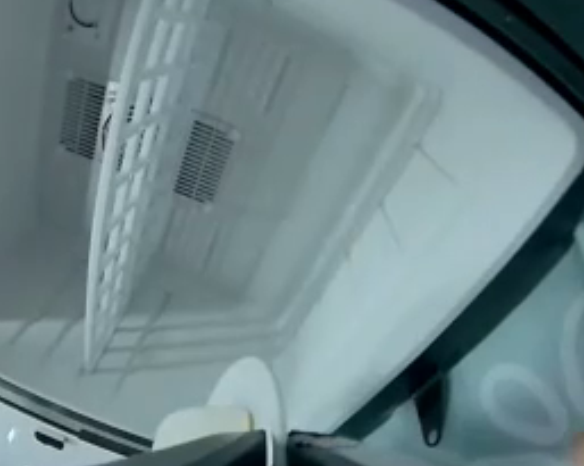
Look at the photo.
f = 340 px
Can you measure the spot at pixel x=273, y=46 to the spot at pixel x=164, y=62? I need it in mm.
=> 135 millimetres
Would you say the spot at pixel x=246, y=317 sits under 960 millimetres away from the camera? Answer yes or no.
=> yes
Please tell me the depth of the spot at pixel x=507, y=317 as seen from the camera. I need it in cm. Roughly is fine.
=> 19 centimetres
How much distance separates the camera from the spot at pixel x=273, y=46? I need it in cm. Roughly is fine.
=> 29 centimetres
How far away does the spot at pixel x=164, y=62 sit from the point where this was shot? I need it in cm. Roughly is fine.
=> 19 centimetres
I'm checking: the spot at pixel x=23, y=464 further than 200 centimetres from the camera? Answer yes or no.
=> no
